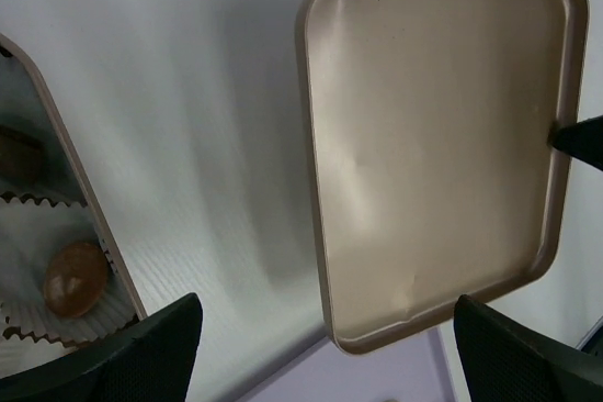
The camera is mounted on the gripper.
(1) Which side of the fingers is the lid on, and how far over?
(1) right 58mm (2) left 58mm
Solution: 1
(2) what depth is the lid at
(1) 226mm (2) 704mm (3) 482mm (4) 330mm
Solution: 1
